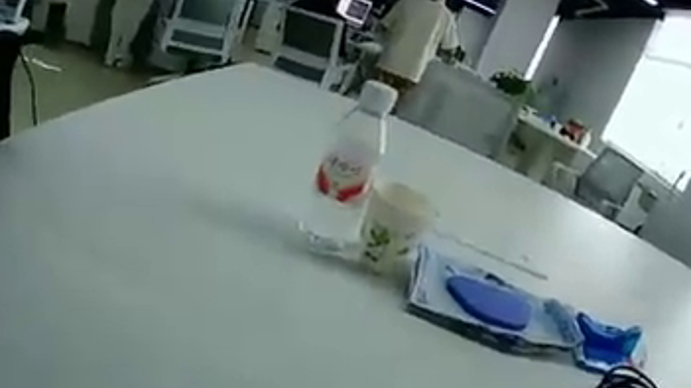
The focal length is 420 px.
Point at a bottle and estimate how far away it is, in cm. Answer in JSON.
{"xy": [347, 172], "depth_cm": 37.6}
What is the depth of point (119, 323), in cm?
24.5
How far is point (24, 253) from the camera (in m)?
0.243
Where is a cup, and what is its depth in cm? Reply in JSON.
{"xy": [398, 217], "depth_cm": 39.3}
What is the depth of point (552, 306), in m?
0.481
